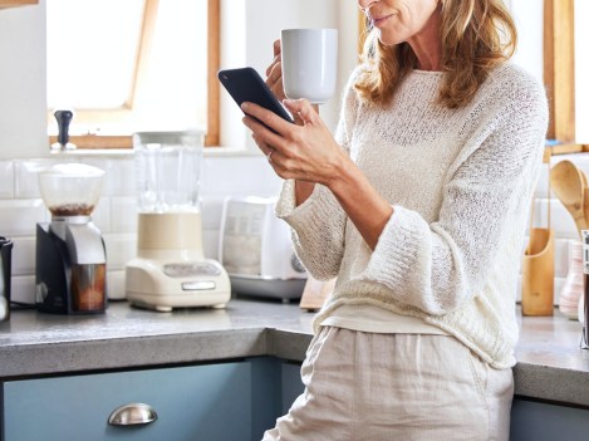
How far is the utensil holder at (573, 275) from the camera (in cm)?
319.1
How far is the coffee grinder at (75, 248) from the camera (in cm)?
334.6
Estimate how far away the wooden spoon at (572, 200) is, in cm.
326.2
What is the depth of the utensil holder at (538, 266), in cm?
325.0
